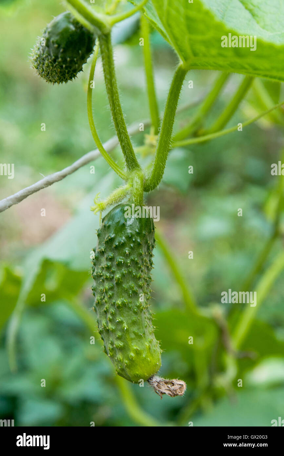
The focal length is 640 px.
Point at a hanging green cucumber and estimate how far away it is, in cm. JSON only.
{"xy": [129, 299], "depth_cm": 30.5}
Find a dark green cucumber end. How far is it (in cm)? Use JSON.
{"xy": [62, 49], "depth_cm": 29.8}
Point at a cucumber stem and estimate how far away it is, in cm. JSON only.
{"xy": [115, 101], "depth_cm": 30.2}
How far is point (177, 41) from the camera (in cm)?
30.3
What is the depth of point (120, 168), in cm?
32.5
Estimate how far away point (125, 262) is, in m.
0.31
